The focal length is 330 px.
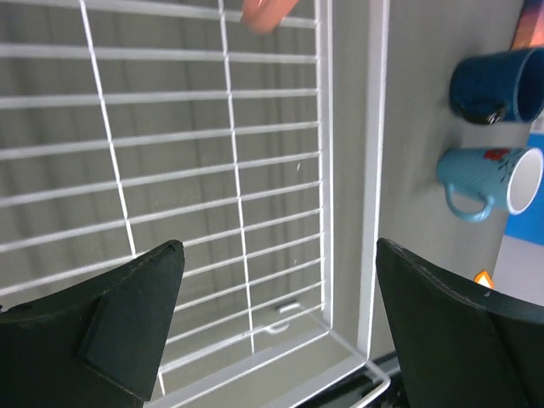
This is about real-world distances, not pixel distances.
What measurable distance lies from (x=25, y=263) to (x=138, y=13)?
0.197 m

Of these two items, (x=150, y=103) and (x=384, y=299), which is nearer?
(x=384, y=299)

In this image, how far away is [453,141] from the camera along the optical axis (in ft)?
1.570

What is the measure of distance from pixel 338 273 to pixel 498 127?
14.76 inches

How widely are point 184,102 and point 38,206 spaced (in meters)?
0.131

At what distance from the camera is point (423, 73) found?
1.340 feet

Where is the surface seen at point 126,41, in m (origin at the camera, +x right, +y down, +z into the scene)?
(-0.107, -0.117, 0.235)

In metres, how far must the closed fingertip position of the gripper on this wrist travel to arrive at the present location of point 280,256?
0.214

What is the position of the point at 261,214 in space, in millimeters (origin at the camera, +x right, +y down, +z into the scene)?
(-15, 10, 333)

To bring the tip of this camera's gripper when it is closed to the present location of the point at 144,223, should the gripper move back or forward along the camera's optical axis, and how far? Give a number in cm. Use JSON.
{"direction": "forward", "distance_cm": 12.5}

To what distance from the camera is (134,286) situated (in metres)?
0.100

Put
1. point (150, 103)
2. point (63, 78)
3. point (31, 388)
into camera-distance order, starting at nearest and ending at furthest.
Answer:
point (31, 388), point (63, 78), point (150, 103)

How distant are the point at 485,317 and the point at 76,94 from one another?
261 millimetres

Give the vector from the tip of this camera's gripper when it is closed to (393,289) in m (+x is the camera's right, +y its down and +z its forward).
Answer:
(0.043, 0.013, -0.024)

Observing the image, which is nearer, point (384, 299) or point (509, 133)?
point (384, 299)

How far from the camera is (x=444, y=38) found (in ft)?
1.355

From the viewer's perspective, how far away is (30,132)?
0.219m

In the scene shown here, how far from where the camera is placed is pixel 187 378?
336mm

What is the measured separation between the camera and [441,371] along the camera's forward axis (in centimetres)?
8.8

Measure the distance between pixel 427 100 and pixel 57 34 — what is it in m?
0.401

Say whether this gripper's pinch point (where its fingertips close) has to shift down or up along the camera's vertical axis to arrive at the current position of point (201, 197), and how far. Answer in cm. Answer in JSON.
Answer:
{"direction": "up", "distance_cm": 2.5}

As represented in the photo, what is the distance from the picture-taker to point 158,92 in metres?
0.255

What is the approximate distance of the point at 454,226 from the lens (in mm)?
540

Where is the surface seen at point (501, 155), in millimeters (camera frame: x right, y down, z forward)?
(275, -60, 400)

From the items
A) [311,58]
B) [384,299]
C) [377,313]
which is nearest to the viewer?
[384,299]

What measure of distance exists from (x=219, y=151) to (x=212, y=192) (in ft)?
0.122

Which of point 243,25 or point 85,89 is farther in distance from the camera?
point 243,25
